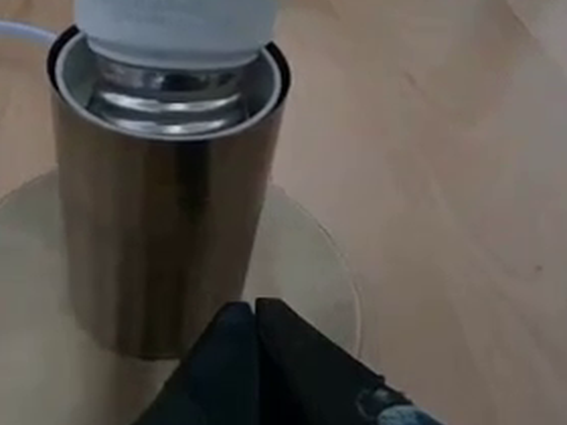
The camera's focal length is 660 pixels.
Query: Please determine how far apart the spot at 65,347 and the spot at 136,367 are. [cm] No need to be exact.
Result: about 2 centimetres
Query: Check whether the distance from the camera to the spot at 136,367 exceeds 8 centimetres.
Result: yes
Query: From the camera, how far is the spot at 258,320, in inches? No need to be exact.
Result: about 4 inches
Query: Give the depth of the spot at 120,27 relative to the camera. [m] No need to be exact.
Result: about 0.10 metres
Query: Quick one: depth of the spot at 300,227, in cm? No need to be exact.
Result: about 19 centimetres
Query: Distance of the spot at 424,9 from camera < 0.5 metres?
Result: yes
